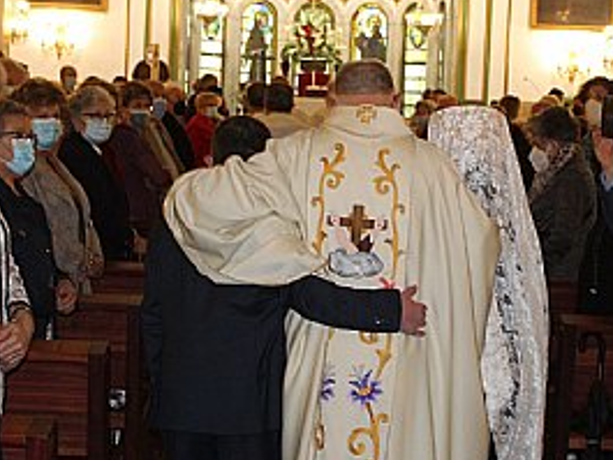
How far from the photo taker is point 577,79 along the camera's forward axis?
30.4 metres

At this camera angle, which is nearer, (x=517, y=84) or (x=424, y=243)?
(x=424, y=243)

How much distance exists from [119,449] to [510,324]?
214cm

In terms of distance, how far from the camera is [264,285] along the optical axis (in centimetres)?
550

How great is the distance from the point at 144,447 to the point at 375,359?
11.6 ft

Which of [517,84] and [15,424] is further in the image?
[517,84]

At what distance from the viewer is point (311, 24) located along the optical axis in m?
35.1

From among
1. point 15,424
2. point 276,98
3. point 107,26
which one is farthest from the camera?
point 107,26

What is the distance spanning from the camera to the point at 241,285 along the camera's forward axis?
5644mm

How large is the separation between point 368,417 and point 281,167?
793mm

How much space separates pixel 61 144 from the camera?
939cm

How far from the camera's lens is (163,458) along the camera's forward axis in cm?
971

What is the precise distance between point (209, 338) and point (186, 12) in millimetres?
27201

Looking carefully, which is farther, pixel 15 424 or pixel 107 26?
pixel 107 26

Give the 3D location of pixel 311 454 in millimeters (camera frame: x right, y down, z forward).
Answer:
(14, 675, 5524)

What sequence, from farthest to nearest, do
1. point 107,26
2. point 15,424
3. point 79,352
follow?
point 107,26 → point 79,352 → point 15,424

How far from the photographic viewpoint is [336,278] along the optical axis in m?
5.41

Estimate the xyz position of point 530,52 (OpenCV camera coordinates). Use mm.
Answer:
(3820, -3031, 30898)

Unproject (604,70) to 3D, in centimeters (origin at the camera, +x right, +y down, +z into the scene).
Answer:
(498, -266, 3029)

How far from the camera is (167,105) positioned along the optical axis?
51.1 ft

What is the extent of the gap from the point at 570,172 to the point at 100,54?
71.0 feet

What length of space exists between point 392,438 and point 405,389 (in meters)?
0.15

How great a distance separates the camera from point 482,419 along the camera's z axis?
568 centimetres
